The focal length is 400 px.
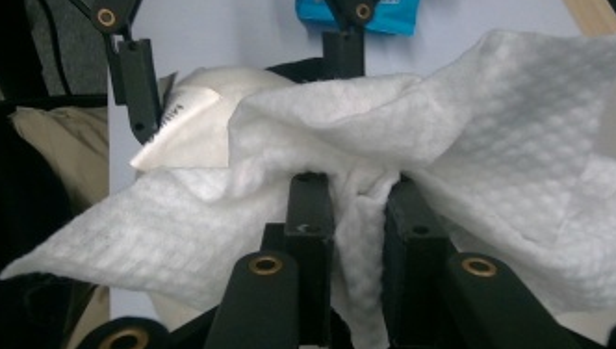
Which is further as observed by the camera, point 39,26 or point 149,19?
point 39,26

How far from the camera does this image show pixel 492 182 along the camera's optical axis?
0.089 meters

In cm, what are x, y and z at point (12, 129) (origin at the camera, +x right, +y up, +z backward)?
(-30.3, 4.7, -41.0)

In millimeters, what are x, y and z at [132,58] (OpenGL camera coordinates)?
(-60, 39, -136)

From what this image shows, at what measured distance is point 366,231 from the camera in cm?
8.9

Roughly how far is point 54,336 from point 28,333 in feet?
0.081

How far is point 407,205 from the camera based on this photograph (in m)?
0.084

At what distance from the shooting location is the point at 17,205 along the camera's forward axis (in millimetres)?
353

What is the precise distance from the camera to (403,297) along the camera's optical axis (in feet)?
0.247

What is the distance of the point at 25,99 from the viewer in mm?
531

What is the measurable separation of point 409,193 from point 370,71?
326mm

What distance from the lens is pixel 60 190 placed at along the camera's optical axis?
1.308 ft

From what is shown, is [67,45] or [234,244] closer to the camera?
[234,244]

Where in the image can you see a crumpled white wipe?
(433,147)

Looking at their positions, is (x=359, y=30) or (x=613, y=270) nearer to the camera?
(x=613, y=270)

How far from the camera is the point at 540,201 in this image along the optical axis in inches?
3.43

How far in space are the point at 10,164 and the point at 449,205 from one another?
1.358 ft

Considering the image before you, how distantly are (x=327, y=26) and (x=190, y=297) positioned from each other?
36.0 centimetres
